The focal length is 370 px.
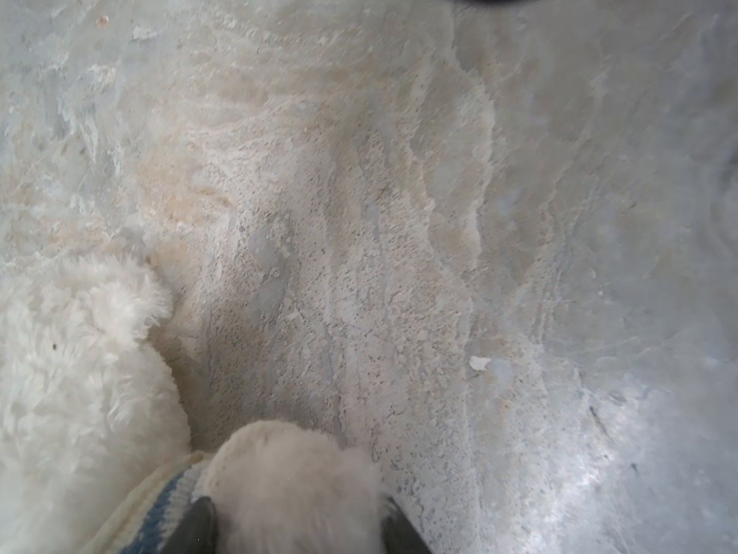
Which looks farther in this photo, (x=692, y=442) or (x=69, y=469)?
(x=692, y=442)

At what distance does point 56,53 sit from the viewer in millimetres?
230

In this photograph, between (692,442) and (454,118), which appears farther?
(454,118)

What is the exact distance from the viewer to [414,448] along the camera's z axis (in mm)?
150

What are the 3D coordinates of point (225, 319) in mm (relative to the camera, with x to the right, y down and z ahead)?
(-73, 20, 172)

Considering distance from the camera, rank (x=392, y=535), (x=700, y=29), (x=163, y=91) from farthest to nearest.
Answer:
(x=163, y=91) → (x=700, y=29) → (x=392, y=535)

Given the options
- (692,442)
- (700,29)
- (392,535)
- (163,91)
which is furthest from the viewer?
(163,91)

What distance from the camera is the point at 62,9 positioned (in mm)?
237

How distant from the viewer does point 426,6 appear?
0.619 ft

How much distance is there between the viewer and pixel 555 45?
176 mm

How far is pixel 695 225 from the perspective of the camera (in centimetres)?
15.5

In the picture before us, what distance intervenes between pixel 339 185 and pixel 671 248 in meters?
0.12

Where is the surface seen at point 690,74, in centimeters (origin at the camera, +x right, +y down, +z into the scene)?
(11.2, -6.7, 16.6)

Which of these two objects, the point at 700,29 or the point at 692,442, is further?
the point at 700,29

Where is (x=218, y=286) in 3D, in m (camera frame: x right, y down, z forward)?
(-0.078, 0.005, 0.176)

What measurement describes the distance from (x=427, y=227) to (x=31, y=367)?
0.520 ft

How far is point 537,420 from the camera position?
0.15 metres

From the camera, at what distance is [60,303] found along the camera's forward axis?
0.12 metres

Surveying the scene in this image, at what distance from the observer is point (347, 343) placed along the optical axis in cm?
16.2

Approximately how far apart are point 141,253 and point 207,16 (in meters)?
0.14

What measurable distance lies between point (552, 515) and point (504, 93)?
0.507 feet

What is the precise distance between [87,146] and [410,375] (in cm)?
23.6

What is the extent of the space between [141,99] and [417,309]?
0.20 metres
